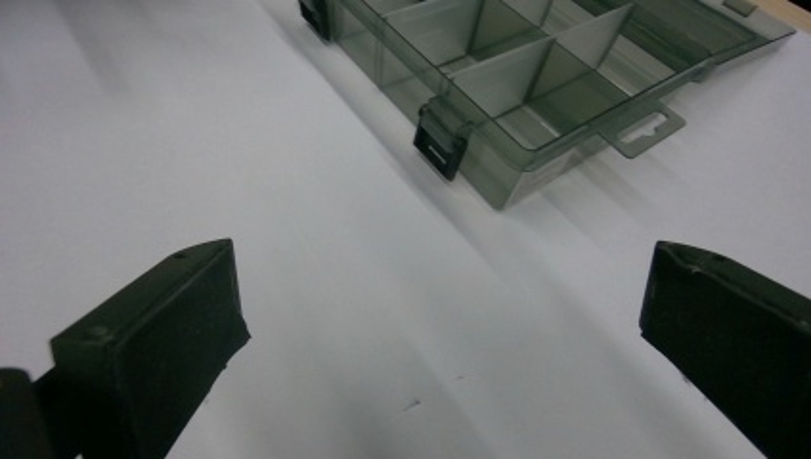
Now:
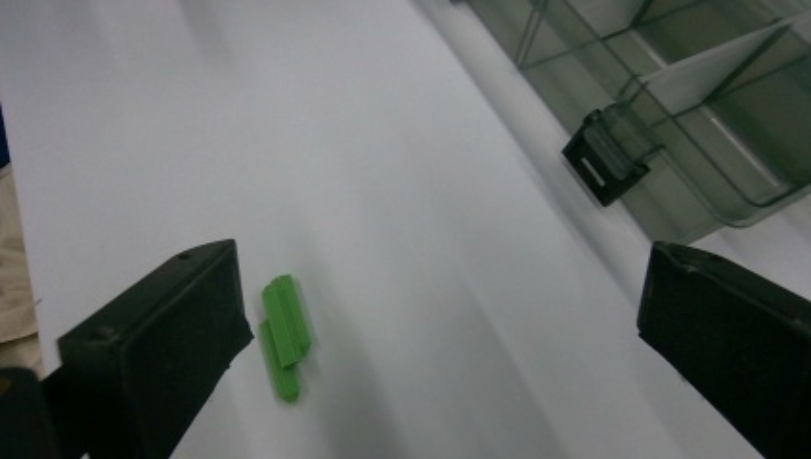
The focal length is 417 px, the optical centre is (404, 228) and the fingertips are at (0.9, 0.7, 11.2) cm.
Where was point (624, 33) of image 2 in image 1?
[463, 58]
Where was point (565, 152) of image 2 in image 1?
[415, 143]
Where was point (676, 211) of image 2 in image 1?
[500, 174]
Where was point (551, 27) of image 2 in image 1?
[390, 51]
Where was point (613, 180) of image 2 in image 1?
[448, 156]
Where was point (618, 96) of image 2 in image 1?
[438, 91]
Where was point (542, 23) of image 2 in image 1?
[384, 49]
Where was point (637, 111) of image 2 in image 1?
[450, 99]
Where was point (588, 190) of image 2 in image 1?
[435, 169]
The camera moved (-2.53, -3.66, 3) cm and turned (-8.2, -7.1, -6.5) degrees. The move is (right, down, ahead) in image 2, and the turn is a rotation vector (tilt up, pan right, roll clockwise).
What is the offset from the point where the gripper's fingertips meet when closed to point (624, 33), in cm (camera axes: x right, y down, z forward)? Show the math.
Match in image 1: (463, 58)
Lens distortion: small
With the camera's turn undone = (463, 58) rotated by (8.2, 7.1, 6.5) degrees = (548, -11)
Disparity in x = 548 - 624 = -76 px
Pixels from centre = 548 - 404 = 144 px
Depth = (focal length * move right - pixels from centre * move ahead) / disparity = (417 * (-2.53) - 144 * 3) / (-76) = (-1055.01 - 432) / (-76) = -1487.01 / (-76) = 19.6 cm
Right of the camera = (x - centre x) * depth / focal length = (624 - 404) * 19.6 / 417 = 10.3 cm
Down from the camera = (y - centre y) * depth / focal length = (33 - 228) * 19.6 / 417 = -9.2 cm
Offset = (right, down, depth) - fingertips = (10.3, -9.2, 19.6) - (0.9, 0.7, 11.2) = (9.4, -9.9, 8.4) cm
Would closing now pinch that exact spot? no
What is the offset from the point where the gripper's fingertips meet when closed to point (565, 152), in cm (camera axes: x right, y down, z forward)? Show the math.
Match in image 1: (415, 143)
Lens distortion: small
With the camera's turn undone = (415, 143) rotated by (8.2, 7.1, 6.5) degrees = (482, 82)
Disparity in x = 482 - 565 = -83 px
Pixels from centre = 482 - 404 = 78 px
Depth = (focal length * move right - pixels from centre * move ahead) / disparity = (417 * (-2.53) - 78 * 3) / (-83) = (-1055.01 - 234) / (-83) = -1289.01 / (-83) = 15.5 cm
Right of the camera = (x - centre x) * depth / focal length = (565 - 404) * 15.5 / 417 = 6.0 cm
Down from the camera = (y - centre y) * depth / focal length = (152 - 228) * 15.5 / 417 = -2.8 cm
Offset = (right, down, depth) - fingertips = (6.0, -2.8, 15.5) - (0.9, 0.7, 11.2) = (5.1, -3.5, 4.3) cm
Would closing now pinch that exact spot? no
